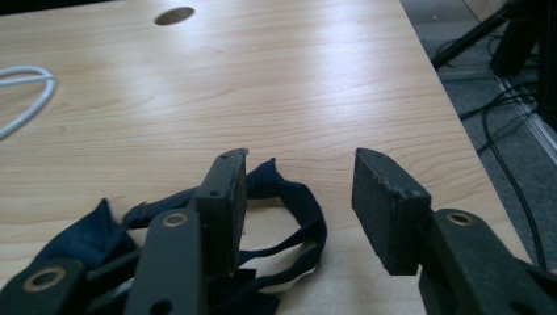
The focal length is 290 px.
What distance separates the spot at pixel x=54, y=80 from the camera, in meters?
0.270
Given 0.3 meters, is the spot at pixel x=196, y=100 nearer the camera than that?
Yes
